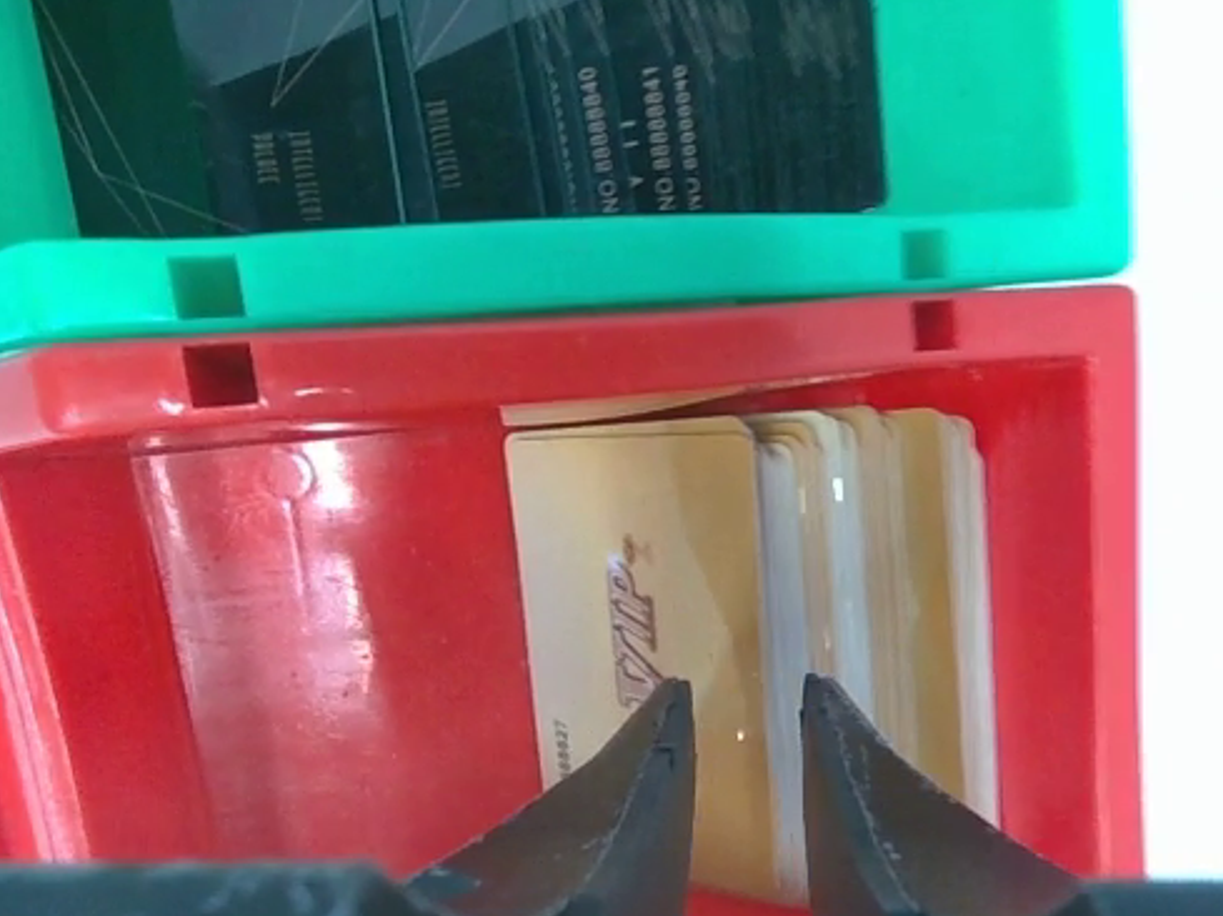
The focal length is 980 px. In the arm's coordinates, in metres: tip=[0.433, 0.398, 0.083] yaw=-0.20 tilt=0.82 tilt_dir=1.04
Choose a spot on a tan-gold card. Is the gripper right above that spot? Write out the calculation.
Tan-gold card: at (634, 516)
Spot straight below the gripper: (692, 664)
Error right in the image ≈ -0.008 m
Error up in the image ≈ 0.026 m
Image right, in the arm's axes = (cos(yaw), sin(yaw)) = (cos(-0.20), sin(-0.20)) = (0.980, -0.199)
Image up, in the arm's axes = (-sin(yaw), cos(yaw)) = (0.199, 0.980)
Move = error right * image right + error up * image up = -0.008 * (0.980, -0.199) + 0.026 * (0.199, 0.980) = (-0.003, 0.027) m
New position = tip + move = (0.433, 0.398) + (-0.003, 0.027) = (0.430, 0.425) m
Distance to move = sqrt((-0.003)^2 + 0.027^2) = 0.027 m
Lined up (within 0.02 m)? 0.027 >= 0.02, so no
